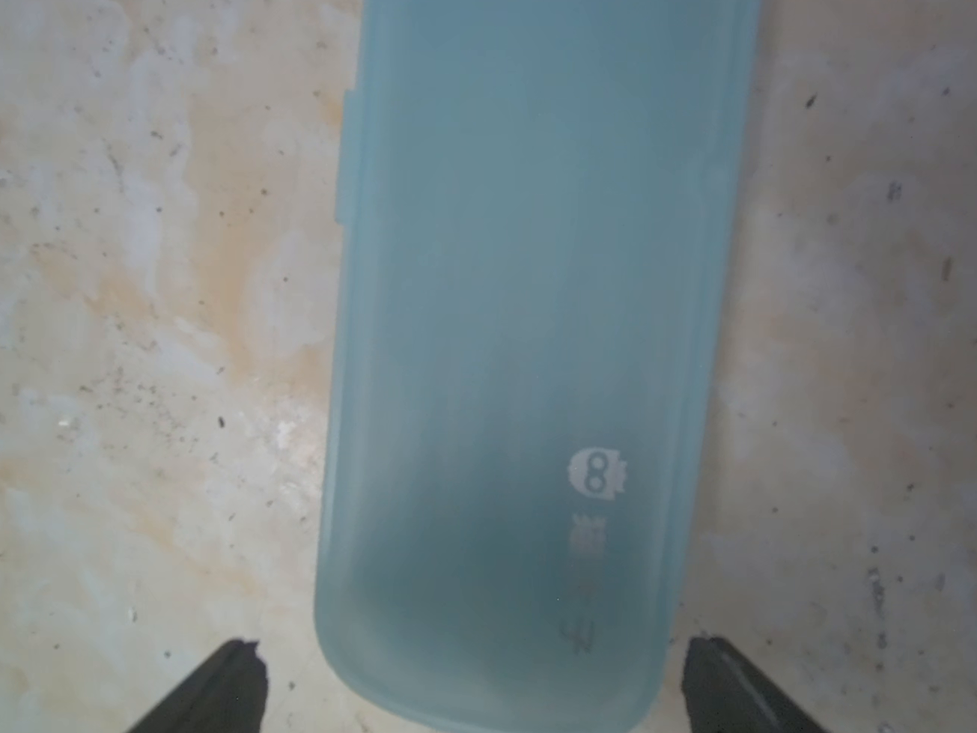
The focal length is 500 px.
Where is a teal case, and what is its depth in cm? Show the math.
Location: (546, 105)
Edge pixels: (343, 275), (718, 323)
Apparent span = √((718 − 343)² + (323 − 275)²) = 378 px
Actual span ≈ 8.5 cm
Distance from the camera = focal length × actual span / apparent span = 500 × 8.5 / 378 = 11.2 cm
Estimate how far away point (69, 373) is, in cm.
13.2
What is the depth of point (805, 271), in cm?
10.7
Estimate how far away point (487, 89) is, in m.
0.110
